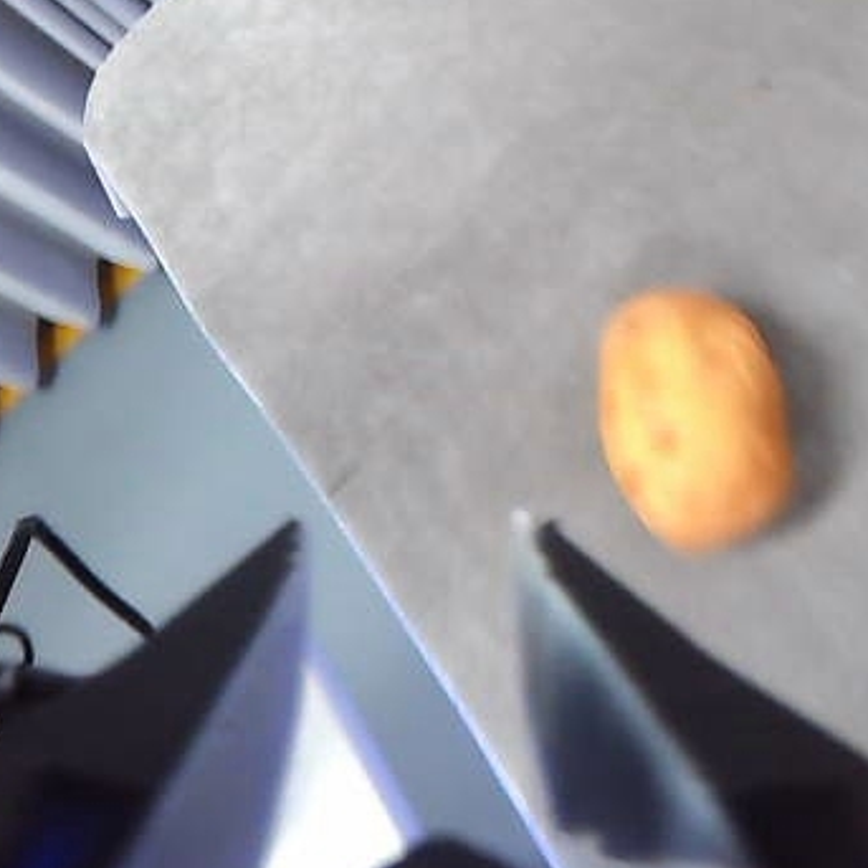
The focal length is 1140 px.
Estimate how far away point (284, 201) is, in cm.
57.4
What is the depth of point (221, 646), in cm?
9.6
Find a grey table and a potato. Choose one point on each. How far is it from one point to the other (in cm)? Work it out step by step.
Grey table: pixel (661, 26), depth: about 49.7 cm
Potato: pixel (694, 418), depth: about 37.0 cm
Difference in the image plane: about 16.1 cm
Depth difference = 49.7 - 37.0 = 12.7 cm
Distance = sqrt(difference in the image plane^2 + depth difference^2) = sqrt(16.1^2 + 12.7^2) = 20.5 cm
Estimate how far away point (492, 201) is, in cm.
51.0
